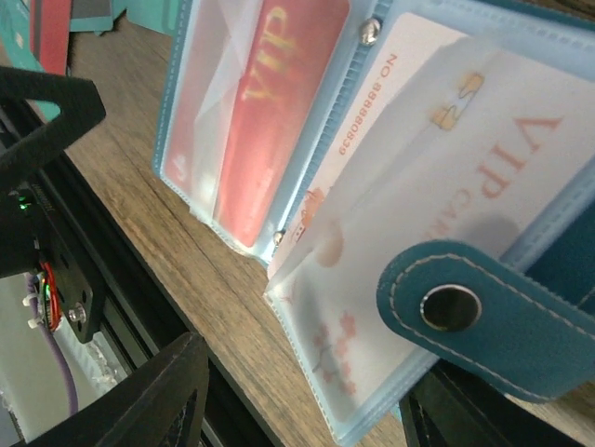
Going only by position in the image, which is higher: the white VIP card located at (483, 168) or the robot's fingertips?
the white VIP card located at (483, 168)

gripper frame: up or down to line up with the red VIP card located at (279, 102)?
up

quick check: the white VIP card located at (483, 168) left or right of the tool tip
right

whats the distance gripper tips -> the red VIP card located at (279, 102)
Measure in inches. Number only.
2.9

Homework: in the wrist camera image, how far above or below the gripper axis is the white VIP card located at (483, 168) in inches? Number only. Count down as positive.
-2.0

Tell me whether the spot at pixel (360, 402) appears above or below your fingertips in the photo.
below

